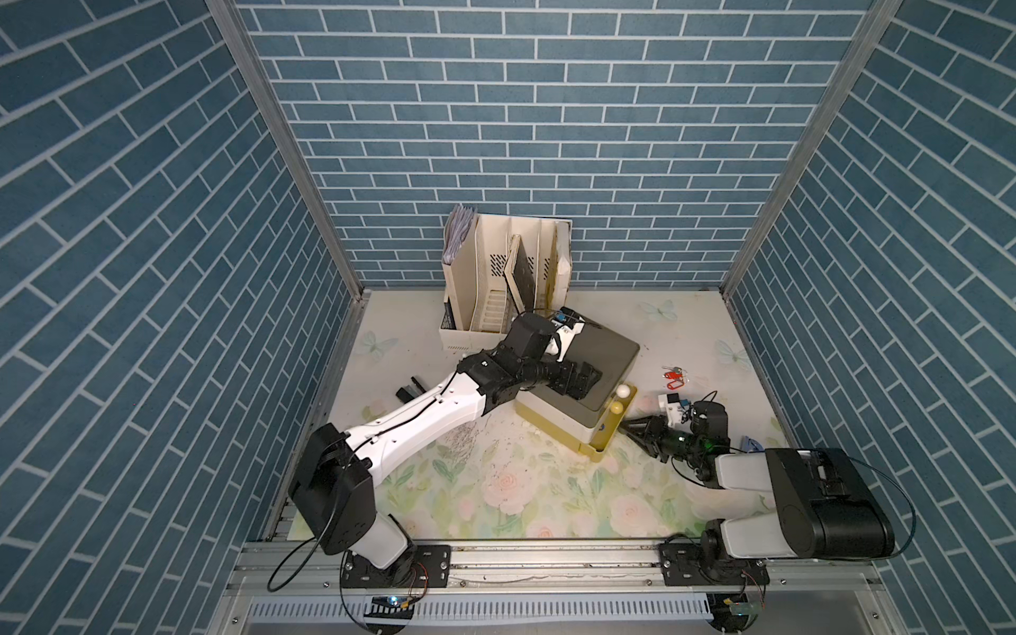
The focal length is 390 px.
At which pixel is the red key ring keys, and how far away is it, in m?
(676, 373), 1.049 m
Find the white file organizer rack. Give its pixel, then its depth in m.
(505, 268), 0.993 m
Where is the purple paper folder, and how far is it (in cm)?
(460, 221), 96.5 cm
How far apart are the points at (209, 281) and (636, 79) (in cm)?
90.8
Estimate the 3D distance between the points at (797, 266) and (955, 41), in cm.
45.8
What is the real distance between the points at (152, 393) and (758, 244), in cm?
137.1
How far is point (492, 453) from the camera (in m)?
0.900
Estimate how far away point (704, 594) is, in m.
0.732
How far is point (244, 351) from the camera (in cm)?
77.7
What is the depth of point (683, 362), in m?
1.068
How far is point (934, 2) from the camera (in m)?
0.649
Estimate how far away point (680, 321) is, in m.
1.164
